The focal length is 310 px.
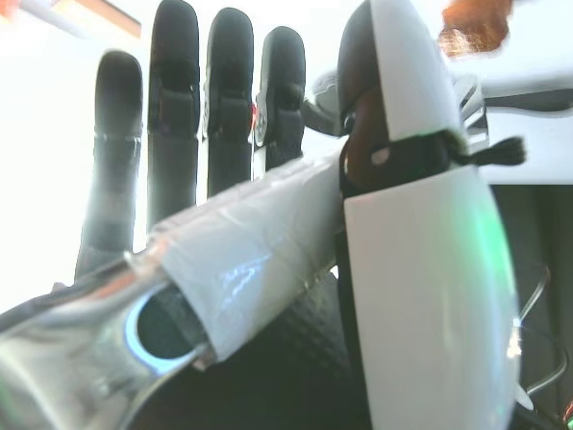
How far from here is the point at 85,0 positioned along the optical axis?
0.21m

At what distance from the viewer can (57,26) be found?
252 millimetres

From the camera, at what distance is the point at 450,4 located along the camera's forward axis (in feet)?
0.66

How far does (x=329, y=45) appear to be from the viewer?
266 millimetres

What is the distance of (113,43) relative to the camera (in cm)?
25.9

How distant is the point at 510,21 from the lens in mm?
210

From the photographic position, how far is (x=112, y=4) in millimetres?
226
